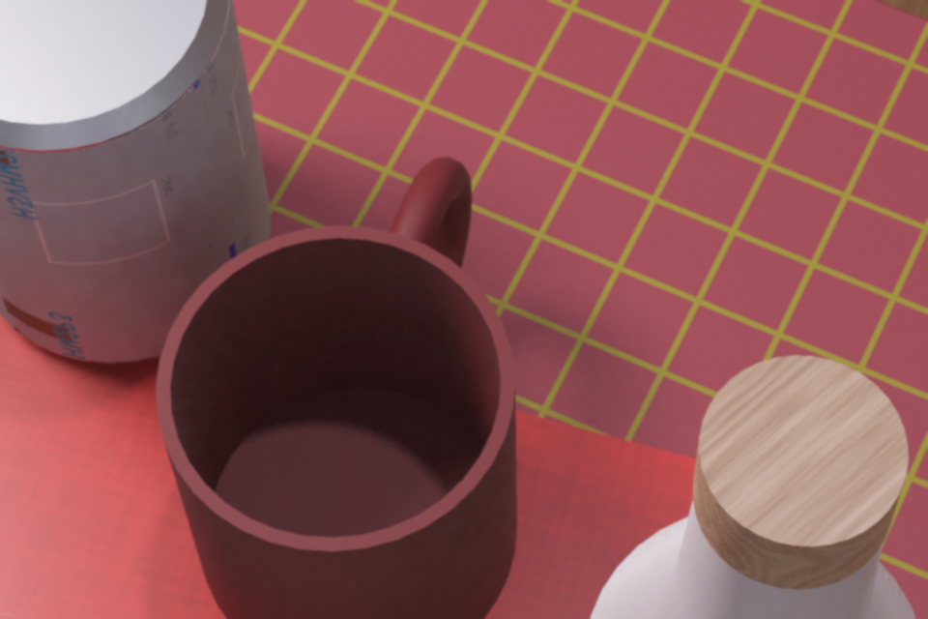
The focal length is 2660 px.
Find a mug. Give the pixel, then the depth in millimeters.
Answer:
[348,421], 636 millimeters

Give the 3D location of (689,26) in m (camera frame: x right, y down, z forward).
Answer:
(0.059, -0.073, 0.690)

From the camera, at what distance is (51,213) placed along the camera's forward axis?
57.7cm

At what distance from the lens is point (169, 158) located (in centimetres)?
57.3

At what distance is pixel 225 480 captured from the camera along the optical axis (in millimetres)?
630

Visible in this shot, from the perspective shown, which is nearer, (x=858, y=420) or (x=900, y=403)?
(x=858, y=420)

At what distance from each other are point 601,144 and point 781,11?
6.2cm

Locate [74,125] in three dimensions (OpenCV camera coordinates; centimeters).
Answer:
(-8.1, -3.8, 55.2)

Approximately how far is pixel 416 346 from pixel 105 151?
0.09m

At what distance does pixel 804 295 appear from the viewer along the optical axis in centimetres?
65.4

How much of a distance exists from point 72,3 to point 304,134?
0.12 metres

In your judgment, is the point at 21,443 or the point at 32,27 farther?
the point at 21,443

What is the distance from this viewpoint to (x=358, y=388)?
64.0 cm

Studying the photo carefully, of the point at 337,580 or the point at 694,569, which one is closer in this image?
the point at 694,569

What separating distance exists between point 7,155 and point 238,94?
59 mm

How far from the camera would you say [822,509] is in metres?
0.38

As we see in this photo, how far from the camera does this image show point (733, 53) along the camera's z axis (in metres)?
0.69

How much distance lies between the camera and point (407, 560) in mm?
553
